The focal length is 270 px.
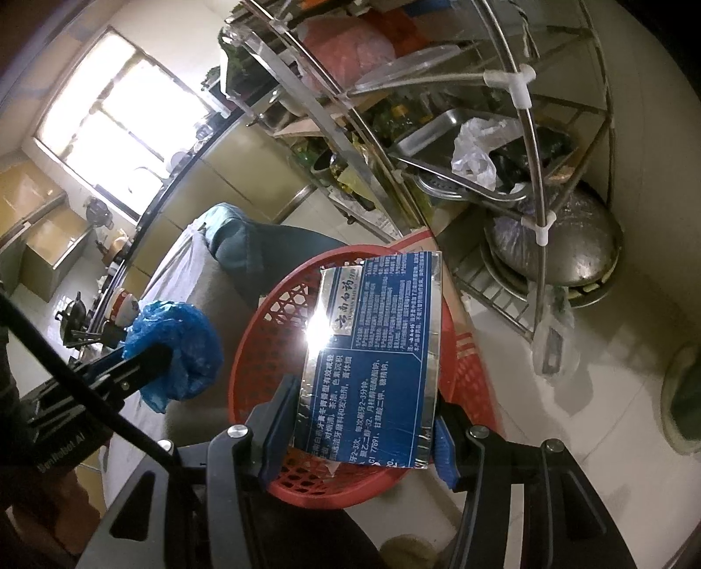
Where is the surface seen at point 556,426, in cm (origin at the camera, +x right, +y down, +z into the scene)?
(46.1, 27.1, 44.6)

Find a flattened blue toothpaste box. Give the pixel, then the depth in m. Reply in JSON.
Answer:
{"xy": [376, 350], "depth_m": 0.104}

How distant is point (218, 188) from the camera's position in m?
1.394

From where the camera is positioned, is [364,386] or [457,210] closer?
[364,386]

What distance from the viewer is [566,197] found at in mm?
248

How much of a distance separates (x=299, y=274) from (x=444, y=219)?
1.676ft

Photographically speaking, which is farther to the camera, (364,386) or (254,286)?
(254,286)

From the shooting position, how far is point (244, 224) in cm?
40.7

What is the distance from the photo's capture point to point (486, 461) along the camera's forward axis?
0.061 meters

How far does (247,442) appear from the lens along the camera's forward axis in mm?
73

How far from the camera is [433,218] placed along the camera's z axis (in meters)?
0.641

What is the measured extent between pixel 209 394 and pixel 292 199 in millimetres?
1631

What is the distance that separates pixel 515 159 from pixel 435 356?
1.002 ft

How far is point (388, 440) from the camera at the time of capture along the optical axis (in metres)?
0.089

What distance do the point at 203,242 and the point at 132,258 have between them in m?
1.620

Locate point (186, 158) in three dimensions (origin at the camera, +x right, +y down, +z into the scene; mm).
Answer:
(-1080, -965, 1281)

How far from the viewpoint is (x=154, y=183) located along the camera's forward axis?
5.201ft

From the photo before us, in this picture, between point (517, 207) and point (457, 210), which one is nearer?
point (517, 207)
